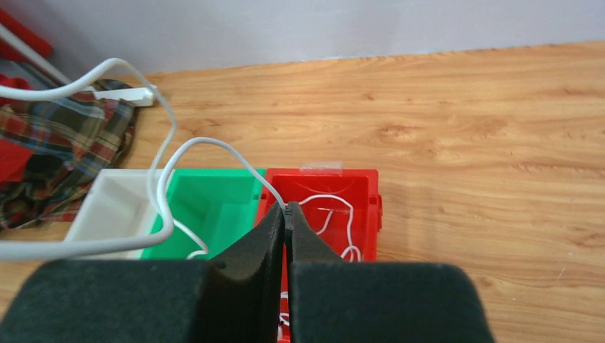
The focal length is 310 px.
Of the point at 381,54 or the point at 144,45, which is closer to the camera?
the point at 381,54

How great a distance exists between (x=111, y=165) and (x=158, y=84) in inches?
7.83

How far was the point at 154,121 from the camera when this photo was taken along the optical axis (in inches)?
21.99

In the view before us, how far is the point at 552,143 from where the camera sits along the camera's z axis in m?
0.351

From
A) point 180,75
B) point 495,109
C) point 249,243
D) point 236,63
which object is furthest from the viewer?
point 180,75

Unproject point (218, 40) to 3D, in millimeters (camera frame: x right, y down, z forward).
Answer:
(-141, -225, 532)

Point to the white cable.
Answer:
(85, 247)

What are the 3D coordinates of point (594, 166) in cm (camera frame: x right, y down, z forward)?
(31.7, -0.4, 32.7)

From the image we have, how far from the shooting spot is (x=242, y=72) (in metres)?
0.562

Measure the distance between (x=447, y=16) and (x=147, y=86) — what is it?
0.500 metres

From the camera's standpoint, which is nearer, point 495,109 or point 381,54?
point 495,109

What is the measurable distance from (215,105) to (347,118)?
238 millimetres

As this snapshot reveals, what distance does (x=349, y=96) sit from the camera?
467 millimetres

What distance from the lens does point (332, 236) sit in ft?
1.174

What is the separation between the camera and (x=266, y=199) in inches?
12.57

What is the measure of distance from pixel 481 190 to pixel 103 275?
38.7 centimetres

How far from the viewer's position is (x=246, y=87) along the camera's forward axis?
53.9 centimetres

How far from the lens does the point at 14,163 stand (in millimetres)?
385
